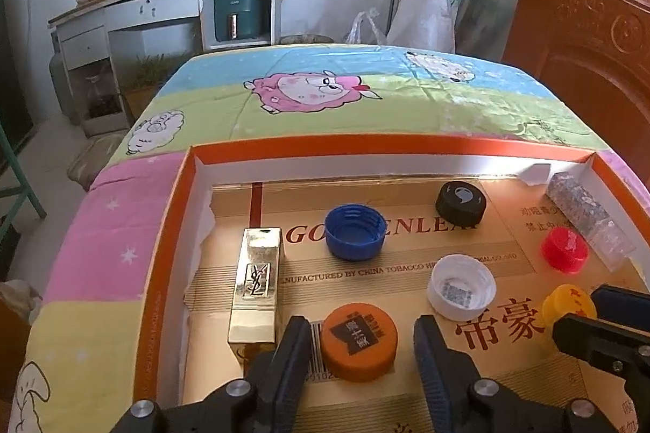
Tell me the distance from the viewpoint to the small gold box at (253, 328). about 11.2cm
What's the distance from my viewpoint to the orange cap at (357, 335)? about 11.9cm
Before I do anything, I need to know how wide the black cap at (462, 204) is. about 2.8cm
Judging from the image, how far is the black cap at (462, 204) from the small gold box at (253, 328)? about 13.0cm
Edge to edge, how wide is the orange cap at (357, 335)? about 2.8cm
